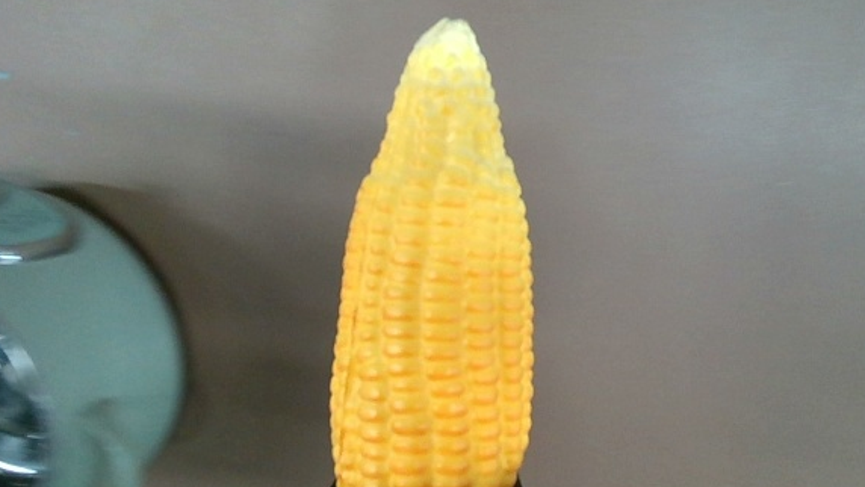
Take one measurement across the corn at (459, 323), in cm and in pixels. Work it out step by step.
Real size ~ 4.0 cm
Endpoints: (339, 318), (530, 326)
Apparent size = sqrt((530 - 339)**2 + (326 - 318)**2) = 191 px
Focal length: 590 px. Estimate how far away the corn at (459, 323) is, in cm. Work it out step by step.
Depth = focal length * real size / apparent size = 590 * 4.0 / 191 = 12.4 cm
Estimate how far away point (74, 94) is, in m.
0.405
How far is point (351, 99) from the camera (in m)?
0.378
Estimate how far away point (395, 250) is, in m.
0.115
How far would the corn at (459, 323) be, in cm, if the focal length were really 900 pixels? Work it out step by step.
Depth = focal length * real size / apparent size = 900 * 4.0 / 191 = 18.8 cm
